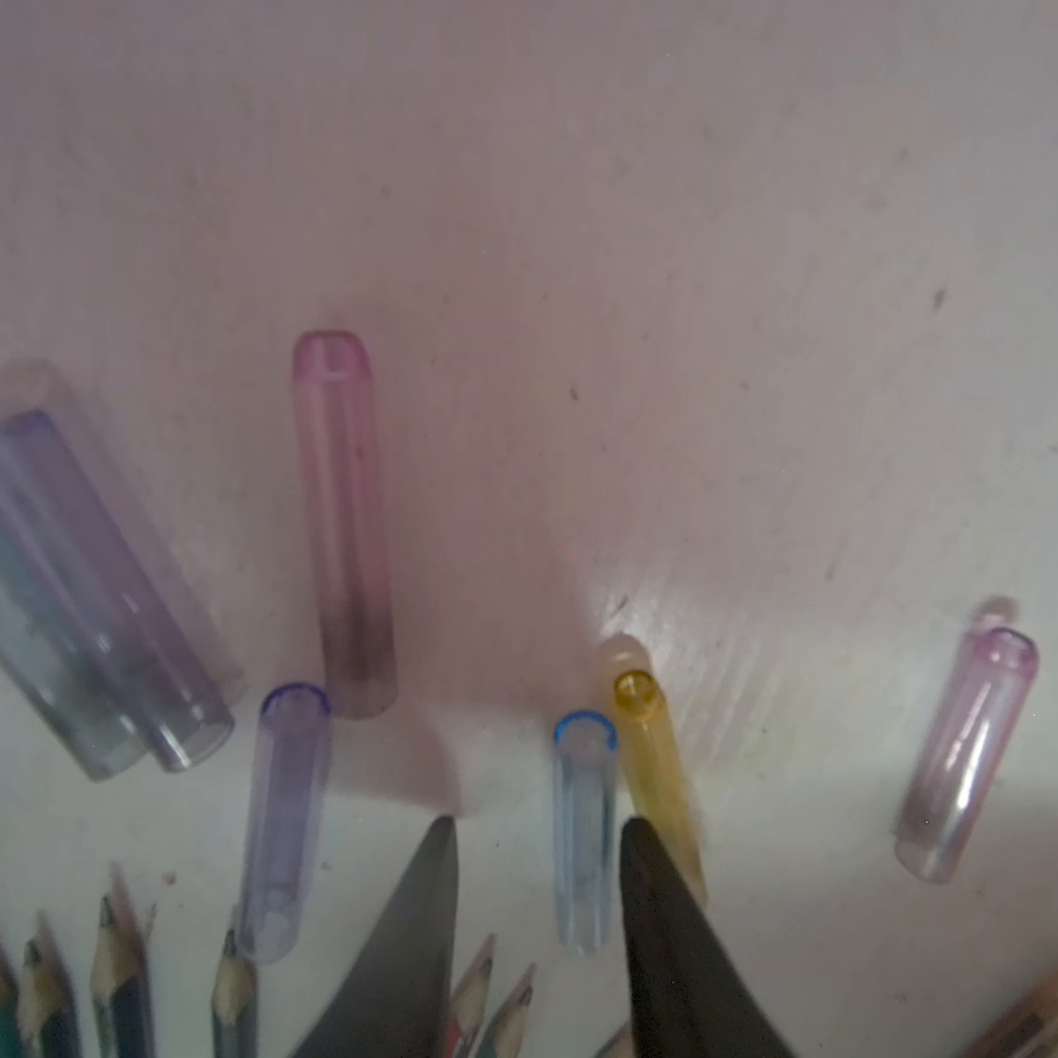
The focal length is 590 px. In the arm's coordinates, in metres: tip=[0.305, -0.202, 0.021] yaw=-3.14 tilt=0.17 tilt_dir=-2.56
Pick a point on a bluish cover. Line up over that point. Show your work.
Bluish cover: pixel (585, 835)
Spot straight below the gripper: (531, 806)
Error right in the picture: about 0.010 m
Error up in the picture: about -0.008 m
Picture right, in the arm's axes = (cos(yaw), sin(yaw)) = (cos(-3.14), sin(-3.14)) = (-1.000, -0.002)
Picture up, in the arm's axes = (-sin(yaw), cos(yaw)) = (0.002, -1.000)
Move = error right * picture right + error up * picture up = 0.010 * (-1.000, -0.002) + (-0.008) * (0.002, -1.000) = (-0.010, 0.008) m
Goal = tip + move = (0.305, -0.202) + (-0.010, 0.008) = (0.295, -0.194) m
Distance to move = sqrt((-0.010)^2 + 0.008^2) = 0.013 m
Already lined up (within 0.02 m)? 0.013 < 0.02, so yes
